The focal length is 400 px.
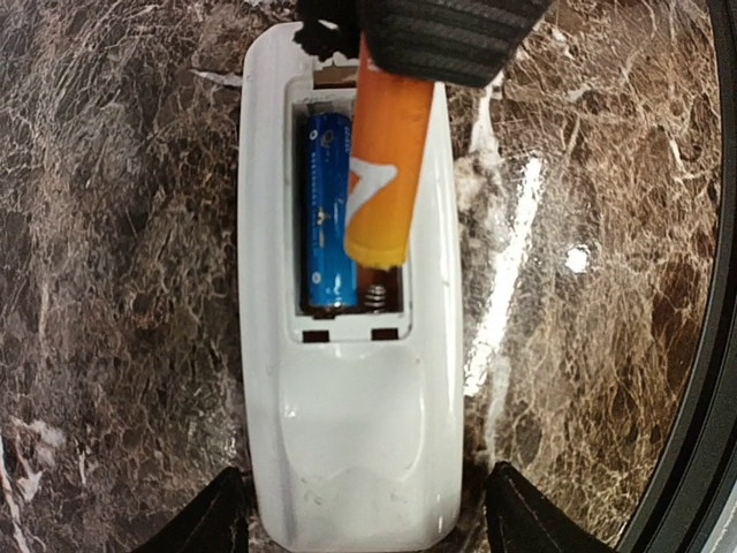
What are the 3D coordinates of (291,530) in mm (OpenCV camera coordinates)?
(-15, 57, 76)

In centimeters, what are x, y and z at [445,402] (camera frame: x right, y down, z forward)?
(1.8, 2.6, 7.8)

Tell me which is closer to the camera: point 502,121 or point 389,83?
point 389,83

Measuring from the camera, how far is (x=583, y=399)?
3.79 inches

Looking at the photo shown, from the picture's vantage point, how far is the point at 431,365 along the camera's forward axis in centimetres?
7.8

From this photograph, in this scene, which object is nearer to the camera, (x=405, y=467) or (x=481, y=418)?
(x=405, y=467)

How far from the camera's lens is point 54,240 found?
97 millimetres

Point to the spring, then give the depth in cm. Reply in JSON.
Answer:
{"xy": [378, 294], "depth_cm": 7.9}

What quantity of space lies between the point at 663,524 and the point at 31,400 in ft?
0.739

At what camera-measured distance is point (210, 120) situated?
9.9cm

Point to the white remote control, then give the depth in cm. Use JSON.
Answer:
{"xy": [351, 438], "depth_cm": 7.6}

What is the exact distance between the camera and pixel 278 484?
76 mm

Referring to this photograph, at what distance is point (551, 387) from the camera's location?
0.096 meters

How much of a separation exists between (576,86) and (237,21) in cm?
10.7

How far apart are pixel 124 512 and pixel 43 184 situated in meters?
0.108

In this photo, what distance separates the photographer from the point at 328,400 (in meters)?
0.076

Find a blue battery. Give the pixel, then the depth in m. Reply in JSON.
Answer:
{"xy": [328, 213], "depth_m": 0.078}

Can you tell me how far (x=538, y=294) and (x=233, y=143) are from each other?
0.091 meters

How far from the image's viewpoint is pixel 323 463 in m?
0.076

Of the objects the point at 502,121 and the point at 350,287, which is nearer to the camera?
the point at 350,287
